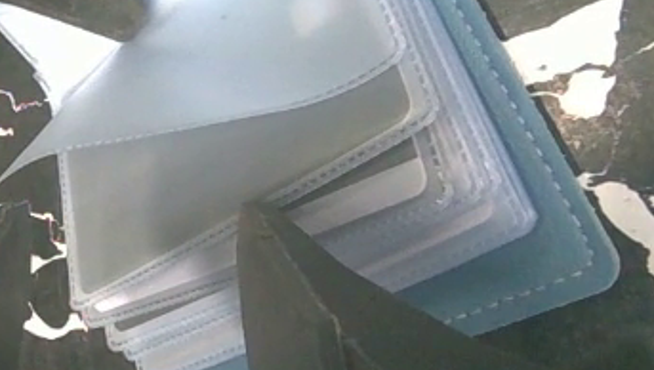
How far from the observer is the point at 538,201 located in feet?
0.49

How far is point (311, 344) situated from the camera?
0.300 ft

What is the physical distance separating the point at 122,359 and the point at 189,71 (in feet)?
0.26

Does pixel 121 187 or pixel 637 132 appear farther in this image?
pixel 121 187

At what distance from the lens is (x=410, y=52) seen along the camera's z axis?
0.14 metres

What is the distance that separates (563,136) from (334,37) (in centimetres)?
4.1

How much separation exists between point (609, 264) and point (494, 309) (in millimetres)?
21

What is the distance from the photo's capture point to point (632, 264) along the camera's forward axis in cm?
14.3

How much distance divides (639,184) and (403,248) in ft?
0.12

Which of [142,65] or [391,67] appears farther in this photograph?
[142,65]

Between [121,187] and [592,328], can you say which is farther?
[121,187]

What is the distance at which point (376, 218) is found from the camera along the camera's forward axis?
5.92 inches

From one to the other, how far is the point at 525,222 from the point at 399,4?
41 mm

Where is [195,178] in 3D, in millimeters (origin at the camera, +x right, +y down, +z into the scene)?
(-27, -1, 168)

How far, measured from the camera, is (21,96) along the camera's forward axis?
21.5 cm

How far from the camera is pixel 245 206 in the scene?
14.7cm

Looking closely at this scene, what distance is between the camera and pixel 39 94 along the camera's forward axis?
0.694 feet

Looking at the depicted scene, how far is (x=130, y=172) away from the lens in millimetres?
177

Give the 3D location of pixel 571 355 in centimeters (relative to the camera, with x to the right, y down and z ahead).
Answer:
(3.8, 2.7, 15.0)

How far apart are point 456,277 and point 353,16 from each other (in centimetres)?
5.0

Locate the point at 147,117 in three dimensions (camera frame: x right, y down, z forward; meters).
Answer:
(-0.037, -0.014, 0.168)
